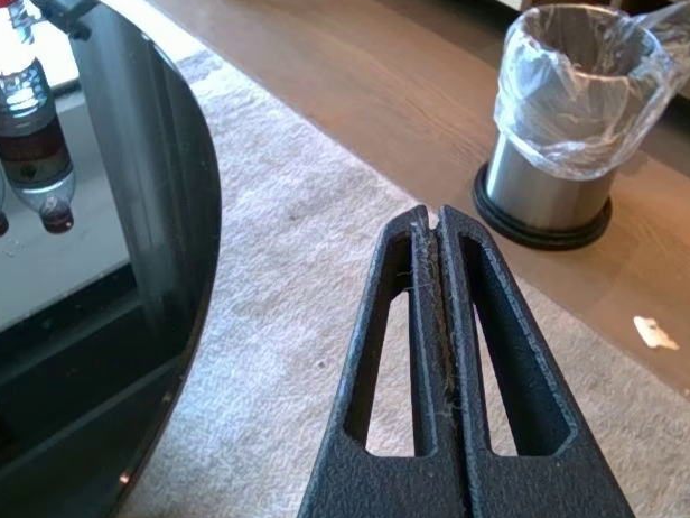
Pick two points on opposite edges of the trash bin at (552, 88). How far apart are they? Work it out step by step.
Real size ~ 21.6 cm
Endpoints: (503, 59), (640, 142)
Size in the image = sqrt((640 - 503)**2 + (142 - 59)**2) = 160 px
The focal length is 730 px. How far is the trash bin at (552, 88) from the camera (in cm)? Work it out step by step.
Depth = focal length * real size / size in the image = 730 * 21.6 / 160 = 98.6 cm
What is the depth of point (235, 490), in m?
0.84
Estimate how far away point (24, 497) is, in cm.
35.6
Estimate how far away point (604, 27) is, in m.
1.05
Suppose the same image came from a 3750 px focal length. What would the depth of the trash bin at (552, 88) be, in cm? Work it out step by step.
Depth = focal length * real size / size in the image = 3750 * 21.6 / 160 = 506.2 cm
